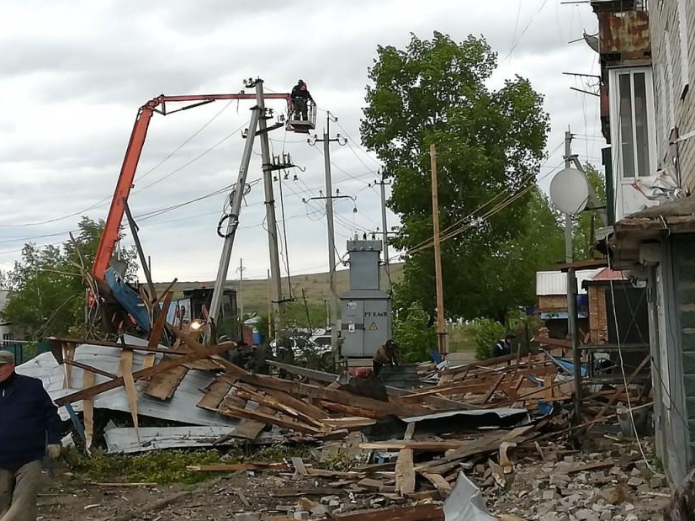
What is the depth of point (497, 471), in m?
11.73
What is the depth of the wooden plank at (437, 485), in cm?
1131.2
